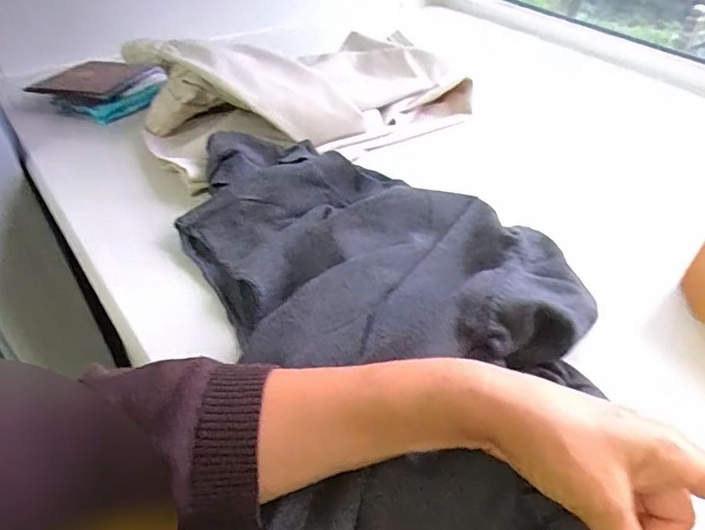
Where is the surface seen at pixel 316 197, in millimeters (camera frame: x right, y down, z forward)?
(-34, -63, 485)

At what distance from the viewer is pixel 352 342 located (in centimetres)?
34.5

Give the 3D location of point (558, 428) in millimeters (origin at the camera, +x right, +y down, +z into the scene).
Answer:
(93, 74, 234)

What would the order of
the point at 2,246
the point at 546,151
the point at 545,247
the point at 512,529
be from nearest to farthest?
1. the point at 512,529
2. the point at 545,247
3. the point at 2,246
4. the point at 546,151

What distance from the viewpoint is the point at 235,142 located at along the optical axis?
20.94 inches

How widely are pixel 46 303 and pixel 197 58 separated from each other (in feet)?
1.147

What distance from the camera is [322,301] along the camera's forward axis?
35.9 cm

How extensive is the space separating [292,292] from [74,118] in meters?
0.500

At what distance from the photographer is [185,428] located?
25.4 centimetres

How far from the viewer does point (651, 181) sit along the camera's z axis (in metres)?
0.732

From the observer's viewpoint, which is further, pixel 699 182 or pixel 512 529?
pixel 699 182

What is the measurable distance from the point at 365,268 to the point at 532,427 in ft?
0.584

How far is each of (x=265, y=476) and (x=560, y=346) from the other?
20.3 cm

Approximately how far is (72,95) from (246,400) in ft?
1.850

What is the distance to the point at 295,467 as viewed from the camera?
268mm

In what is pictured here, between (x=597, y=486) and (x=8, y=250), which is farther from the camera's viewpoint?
(x=8, y=250)

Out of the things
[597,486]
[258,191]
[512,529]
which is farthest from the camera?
[258,191]

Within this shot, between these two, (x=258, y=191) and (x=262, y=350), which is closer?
(x=262, y=350)

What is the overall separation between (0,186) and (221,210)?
0.278 meters

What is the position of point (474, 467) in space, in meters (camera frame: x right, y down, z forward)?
(0.068, 0.114, 0.290)

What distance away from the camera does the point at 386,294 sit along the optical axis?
36.7 cm

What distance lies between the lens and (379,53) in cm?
67.7

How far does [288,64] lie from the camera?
0.637 m
